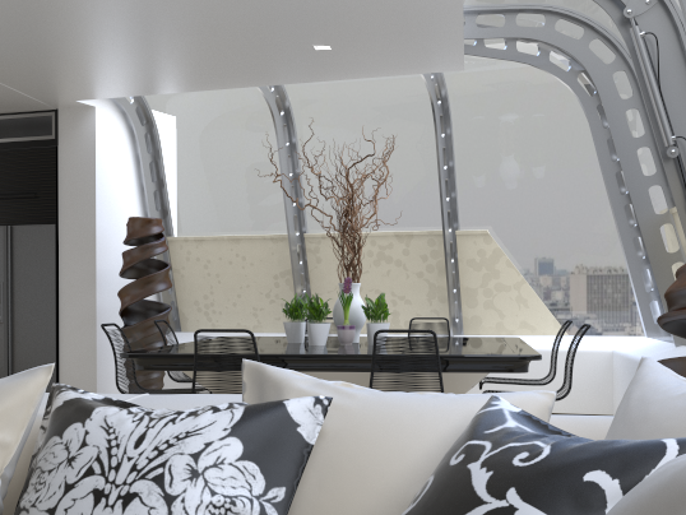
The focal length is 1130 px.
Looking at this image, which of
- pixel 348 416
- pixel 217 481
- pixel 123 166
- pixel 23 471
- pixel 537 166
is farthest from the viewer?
pixel 123 166

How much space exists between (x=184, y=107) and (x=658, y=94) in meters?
5.68

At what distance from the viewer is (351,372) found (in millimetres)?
6851

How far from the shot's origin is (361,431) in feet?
6.49

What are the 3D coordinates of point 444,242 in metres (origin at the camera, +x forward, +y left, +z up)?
(10.50, -0.94, 0.13)

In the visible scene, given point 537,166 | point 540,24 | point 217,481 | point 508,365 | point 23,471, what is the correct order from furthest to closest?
point 537,166 → point 540,24 → point 508,365 → point 23,471 → point 217,481

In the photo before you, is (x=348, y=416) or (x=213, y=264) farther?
(x=213, y=264)

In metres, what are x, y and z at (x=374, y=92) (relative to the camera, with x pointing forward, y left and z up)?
(10.57, -0.29, 1.53)

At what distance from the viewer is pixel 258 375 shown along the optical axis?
2.16 m

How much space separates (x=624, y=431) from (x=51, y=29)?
656 centimetres

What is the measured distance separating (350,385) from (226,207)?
945 centimetres

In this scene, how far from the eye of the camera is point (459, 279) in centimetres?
1079

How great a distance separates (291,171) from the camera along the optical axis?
1109 centimetres

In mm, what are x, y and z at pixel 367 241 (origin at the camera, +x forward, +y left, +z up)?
(10996, -240, 151)

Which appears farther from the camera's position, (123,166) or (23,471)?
(123,166)

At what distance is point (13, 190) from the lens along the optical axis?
11.0m

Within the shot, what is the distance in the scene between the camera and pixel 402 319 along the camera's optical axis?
1109 cm

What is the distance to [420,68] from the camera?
29.6 ft

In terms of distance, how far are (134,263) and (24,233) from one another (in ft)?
4.94

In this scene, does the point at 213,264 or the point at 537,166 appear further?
the point at 213,264

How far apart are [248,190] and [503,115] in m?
2.69

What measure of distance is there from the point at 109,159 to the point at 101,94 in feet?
3.12

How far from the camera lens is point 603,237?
33.8 ft
